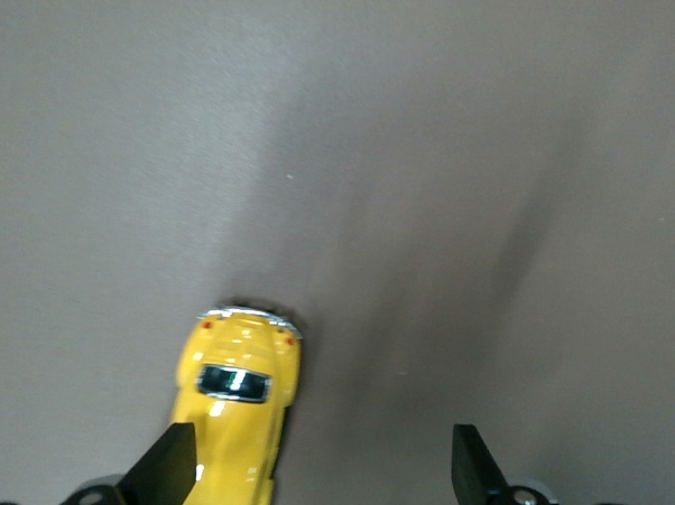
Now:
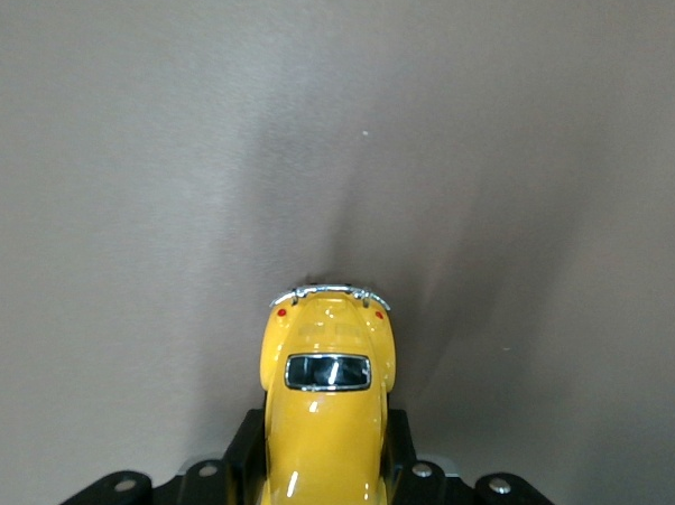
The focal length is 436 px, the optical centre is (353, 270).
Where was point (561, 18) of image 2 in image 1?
[468, 94]
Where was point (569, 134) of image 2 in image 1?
[469, 194]
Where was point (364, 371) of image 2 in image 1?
[265, 388]
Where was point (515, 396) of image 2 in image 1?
[407, 417]
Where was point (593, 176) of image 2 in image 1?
[488, 232]
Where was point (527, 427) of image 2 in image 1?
[417, 444]
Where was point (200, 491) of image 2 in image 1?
on the gripper
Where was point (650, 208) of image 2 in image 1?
[536, 264]
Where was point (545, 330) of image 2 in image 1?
[437, 362]
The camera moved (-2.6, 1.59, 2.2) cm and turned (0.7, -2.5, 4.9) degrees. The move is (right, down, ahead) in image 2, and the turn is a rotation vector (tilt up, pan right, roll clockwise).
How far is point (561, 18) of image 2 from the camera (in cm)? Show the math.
In image 1: (468, 94)
Lens distortion: small
With the camera's turn undone = (468, 94) rotated by (-0.7, 2.5, -4.9) degrees = (473, 88)
Parallax in x = 473 − 561 = -88 px
Pixels from centre = 473 − 353 = 120 px
Depth = (focal length × move right − pixels from centre × move ahead) ÷ parallax = (436 × (-2.6) − 120 × 2.2) ÷ (-88) = (-1133.6 − 264) ÷ (-88) = -1397.6 ÷ (-88) = 15.9 cm
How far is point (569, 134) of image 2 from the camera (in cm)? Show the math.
In image 1: (469, 194)
Lens distortion: small
With the camera's turn undone = (469, 194) rotated by (-0.7, 2.5, -4.9) degrees = (483, 188)
Parallax in x = 483 − 569 = -86 px
Pixels from centre = 483 − 353 = 130 px
Depth = (focal length × move right − pixels from centre × move ahead) ÷ parallax = (436 × (-2.6) − 130 × 2.2) ÷ (-86) = (-1133.6 − 286) ÷ (-86) = -1419.6 ÷ (-86) = 16.5 cm
